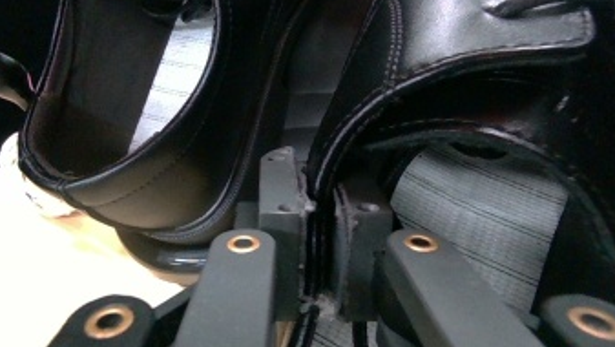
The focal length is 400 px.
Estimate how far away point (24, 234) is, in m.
0.372
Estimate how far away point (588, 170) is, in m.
0.075
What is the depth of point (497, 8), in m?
0.078
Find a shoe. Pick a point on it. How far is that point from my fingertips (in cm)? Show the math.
Where the fingertips would meet: at (307, 183), depth ≈ 11.2 cm
Shoe: at (159, 181), depth ≈ 14.3 cm
Ahead = object depth - fingertip depth = 14.3 - 11.2 = 3.1 cm
Right of the fingertips ≈ -5.1 cm
Down from the fingertips ≈ 0.1 cm
Straight-line distance = √(ahead² + right² + down²) = √(3.1² + (-5.1)² + 0.1²) = 6.0 cm
